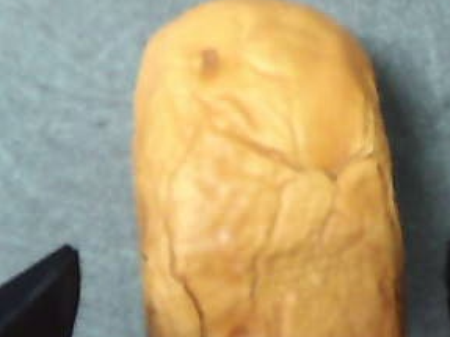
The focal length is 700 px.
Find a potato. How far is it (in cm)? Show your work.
Position in the image: (268, 218)
Edges: (141, 247), (399, 227)
Apparent size = sqrt((399 - 141)^2 + (247 - 227)^2) = 259 px
Real size ≈ 4.4 cm
Depth = focal length * real size / apparent size = 700 * 4.4 / 259 = 11.9 cm
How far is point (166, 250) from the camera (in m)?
0.118
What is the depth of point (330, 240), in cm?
11.6
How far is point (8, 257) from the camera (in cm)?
16.2
